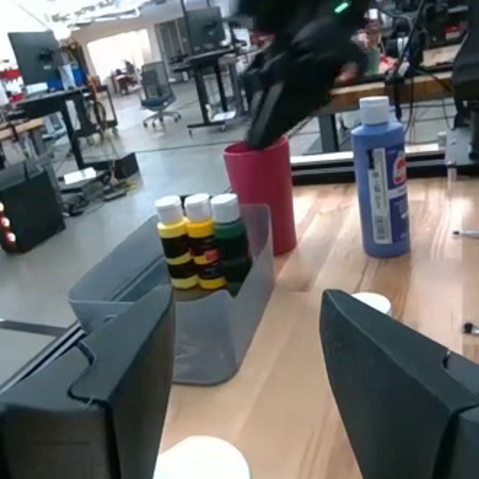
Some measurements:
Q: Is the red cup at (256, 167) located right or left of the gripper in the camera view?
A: right
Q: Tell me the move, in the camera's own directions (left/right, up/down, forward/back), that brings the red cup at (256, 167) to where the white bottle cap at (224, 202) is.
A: left by 1.5 inches / down by 1.8 inches / back by 3.6 inches
